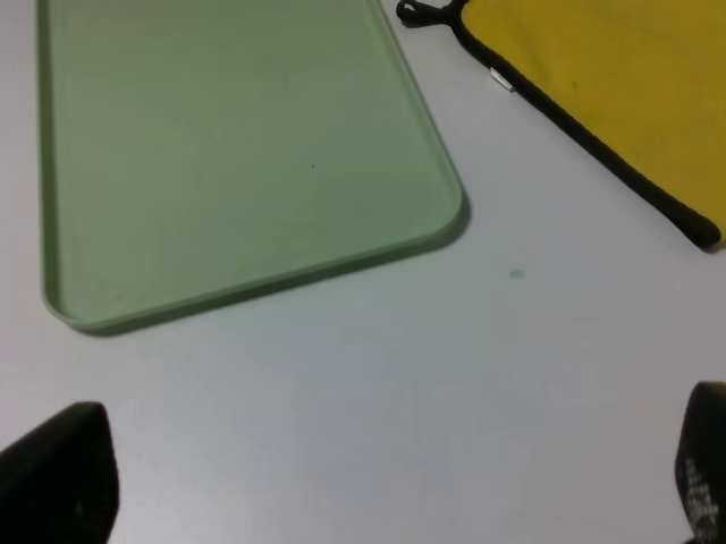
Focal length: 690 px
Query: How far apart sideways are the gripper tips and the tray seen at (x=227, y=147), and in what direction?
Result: 10 cm to the left.
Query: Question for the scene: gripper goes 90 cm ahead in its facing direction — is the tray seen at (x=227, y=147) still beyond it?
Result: No.
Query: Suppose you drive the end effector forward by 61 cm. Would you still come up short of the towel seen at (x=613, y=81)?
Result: No.
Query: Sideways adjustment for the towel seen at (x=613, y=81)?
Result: 17 cm to the right.
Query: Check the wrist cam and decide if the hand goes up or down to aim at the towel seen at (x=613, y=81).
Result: Up.
